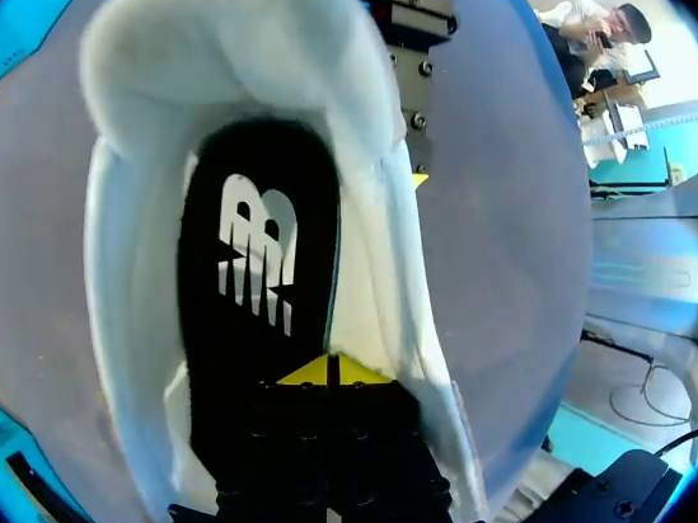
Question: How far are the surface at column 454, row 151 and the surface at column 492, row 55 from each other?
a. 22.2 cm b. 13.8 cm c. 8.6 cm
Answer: b

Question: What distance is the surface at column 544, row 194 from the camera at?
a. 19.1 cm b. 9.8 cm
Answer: a

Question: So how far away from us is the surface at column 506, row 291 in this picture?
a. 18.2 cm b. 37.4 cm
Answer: a

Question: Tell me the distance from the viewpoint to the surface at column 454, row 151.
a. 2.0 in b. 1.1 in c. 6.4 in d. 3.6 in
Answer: c

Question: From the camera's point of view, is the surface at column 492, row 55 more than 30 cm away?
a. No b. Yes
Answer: a

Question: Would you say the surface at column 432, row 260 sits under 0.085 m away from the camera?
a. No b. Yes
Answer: a

